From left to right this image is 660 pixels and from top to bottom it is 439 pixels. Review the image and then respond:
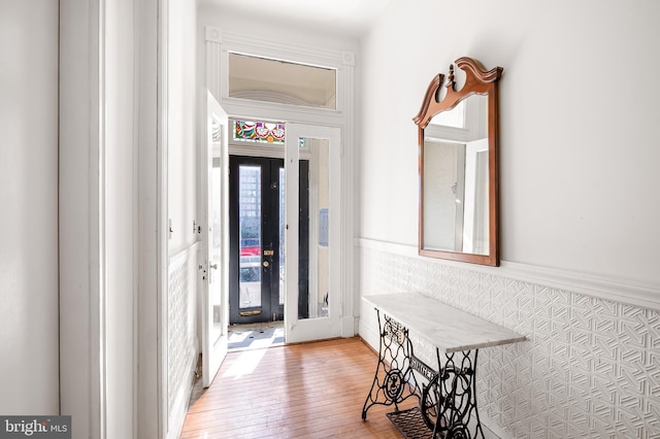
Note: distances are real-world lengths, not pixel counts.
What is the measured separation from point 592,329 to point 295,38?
10.7 ft

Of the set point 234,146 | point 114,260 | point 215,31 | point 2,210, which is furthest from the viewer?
point 234,146

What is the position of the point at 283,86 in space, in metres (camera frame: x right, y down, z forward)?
(-0.50, -1.41, 3.26)

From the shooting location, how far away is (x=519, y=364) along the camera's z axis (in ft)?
4.90

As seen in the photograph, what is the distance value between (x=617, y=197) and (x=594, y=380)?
0.70 m

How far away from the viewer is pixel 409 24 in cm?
247

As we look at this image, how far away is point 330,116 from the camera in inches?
127

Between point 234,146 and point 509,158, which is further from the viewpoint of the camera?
point 234,146

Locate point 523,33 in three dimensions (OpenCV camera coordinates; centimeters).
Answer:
(94, -90, 150)

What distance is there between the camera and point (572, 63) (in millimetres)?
1282

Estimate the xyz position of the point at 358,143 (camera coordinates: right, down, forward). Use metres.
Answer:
(0.31, -0.82, 3.32)

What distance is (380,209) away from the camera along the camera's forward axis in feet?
9.55

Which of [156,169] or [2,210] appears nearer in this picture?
[2,210]

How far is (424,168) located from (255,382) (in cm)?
208

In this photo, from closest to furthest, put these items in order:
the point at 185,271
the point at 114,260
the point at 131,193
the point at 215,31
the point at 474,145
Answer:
the point at 114,260
the point at 131,193
the point at 474,145
the point at 185,271
the point at 215,31

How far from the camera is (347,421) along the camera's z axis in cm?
196

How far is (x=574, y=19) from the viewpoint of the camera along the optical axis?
4.19 feet

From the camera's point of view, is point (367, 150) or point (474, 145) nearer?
point (474, 145)

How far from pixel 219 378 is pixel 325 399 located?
897mm

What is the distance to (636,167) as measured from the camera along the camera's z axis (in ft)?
3.54

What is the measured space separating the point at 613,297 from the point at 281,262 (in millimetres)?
3193

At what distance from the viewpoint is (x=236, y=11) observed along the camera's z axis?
286cm

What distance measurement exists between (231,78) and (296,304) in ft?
7.65
